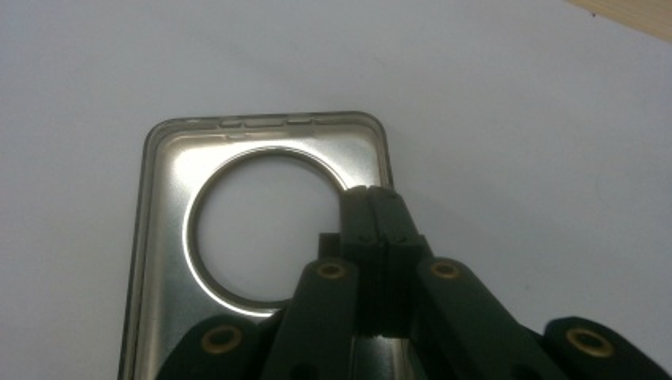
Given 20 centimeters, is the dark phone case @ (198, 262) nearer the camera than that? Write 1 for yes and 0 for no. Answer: 1
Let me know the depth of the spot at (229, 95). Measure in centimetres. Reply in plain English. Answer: The range from the camera to the spot at (229, 95) is 13.7 centimeters.
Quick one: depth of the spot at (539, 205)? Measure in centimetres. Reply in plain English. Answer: In camera coordinates, the spot at (539, 205) has a depth of 12.4 centimeters.
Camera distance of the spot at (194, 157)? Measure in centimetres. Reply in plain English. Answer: Measured from the camera, the spot at (194, 157) is 12.6 centimeters away.
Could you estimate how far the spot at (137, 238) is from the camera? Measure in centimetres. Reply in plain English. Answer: The camera sees the spot at (137, 238) at a depth of 11.5 centimeters.
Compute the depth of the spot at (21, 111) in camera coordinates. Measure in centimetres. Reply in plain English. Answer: Relative to the camera, the spot at (21, 111) sits at a depth of 13.0 centimeters.
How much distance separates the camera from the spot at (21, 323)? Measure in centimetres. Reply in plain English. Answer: In camera coordinates, the spot at (21, 323) has a depth of 10.4 centimeters.
